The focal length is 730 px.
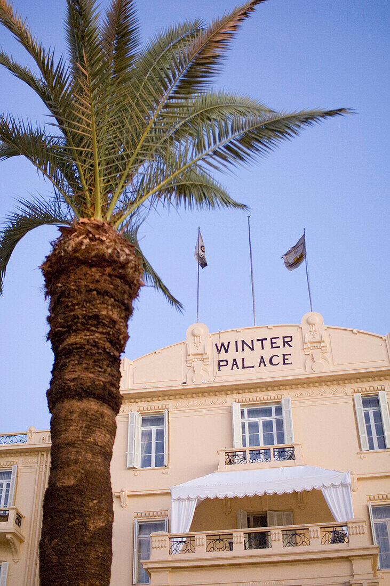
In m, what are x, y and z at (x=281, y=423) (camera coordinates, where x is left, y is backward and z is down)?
(-2.65, -22.33, 4.01)

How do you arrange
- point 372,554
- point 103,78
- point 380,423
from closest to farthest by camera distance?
point 103,78
point 372,554
point 380,423

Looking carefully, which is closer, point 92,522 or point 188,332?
point 92,522

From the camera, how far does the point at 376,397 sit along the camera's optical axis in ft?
72.7

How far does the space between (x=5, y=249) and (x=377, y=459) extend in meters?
12.4

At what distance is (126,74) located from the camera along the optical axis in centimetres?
1310

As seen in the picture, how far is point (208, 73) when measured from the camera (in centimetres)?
1320

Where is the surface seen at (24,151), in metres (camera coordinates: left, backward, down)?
(3.21, -13.73, -2.68)

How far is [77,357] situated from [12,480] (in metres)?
14.7

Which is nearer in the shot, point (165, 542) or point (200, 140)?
point (200, 140)

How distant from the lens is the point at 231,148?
13961mm

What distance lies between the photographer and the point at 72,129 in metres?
12.1

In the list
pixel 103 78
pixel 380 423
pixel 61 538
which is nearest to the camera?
pixel 61 538

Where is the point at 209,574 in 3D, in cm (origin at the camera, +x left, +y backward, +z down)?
(-36, -1845, 714)

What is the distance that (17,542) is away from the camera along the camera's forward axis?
2241 centimetres

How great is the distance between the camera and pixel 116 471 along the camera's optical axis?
22.3 meters

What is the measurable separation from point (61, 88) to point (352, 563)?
508 inches

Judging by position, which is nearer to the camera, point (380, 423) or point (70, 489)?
point (70, 489)

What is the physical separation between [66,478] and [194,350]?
46.6 feet

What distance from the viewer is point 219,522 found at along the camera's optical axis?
21.0 meters

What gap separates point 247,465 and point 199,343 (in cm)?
459

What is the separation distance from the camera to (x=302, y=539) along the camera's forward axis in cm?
1881

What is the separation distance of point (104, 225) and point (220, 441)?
12143mm
